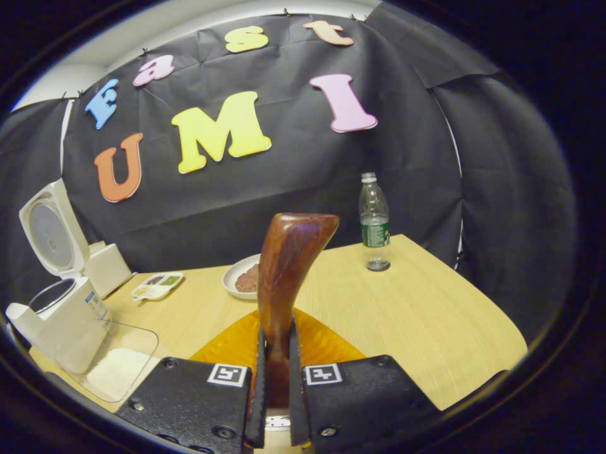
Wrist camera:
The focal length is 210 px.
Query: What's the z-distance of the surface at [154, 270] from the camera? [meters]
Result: Estimated at 0.661 meters.
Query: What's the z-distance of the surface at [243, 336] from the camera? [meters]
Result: Estimated at 0.097 meters.
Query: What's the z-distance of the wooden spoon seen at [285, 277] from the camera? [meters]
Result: Estimated at 0.086 meters.
